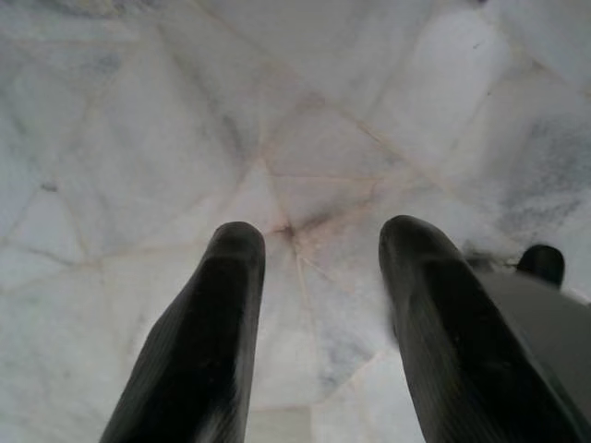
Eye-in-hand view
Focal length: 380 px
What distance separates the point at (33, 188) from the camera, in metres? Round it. 0.70
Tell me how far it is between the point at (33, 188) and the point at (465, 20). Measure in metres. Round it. 0.83
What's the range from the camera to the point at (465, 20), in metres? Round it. 0.62
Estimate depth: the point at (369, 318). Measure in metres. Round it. 0.64
